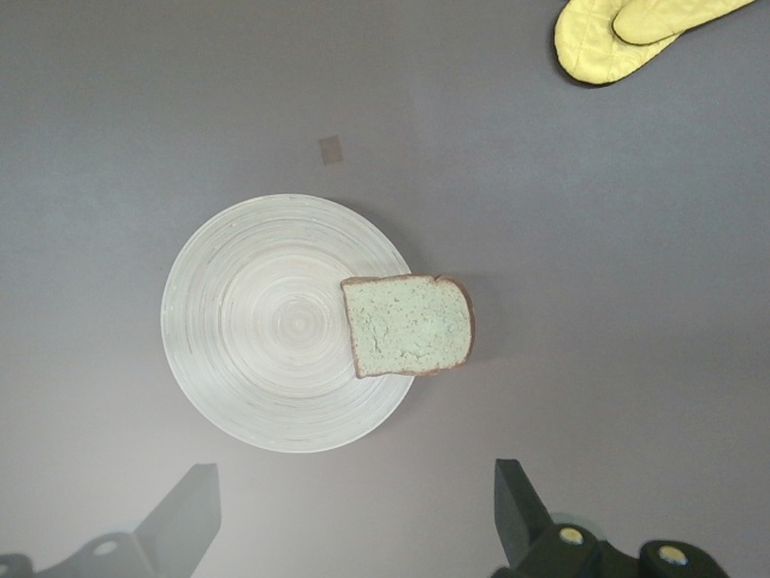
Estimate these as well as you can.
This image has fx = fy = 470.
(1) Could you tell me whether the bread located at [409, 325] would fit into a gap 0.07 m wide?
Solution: no
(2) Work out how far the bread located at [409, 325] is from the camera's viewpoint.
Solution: 0.505 m
